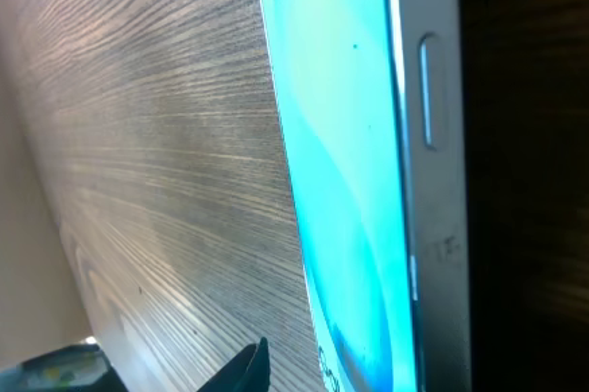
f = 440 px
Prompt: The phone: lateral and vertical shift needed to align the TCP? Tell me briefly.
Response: 0.7 cm to the right and 3.0 cm up to line up with the phone.

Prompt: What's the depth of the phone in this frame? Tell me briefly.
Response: Roughly 6.4 cm from the viewpoint.

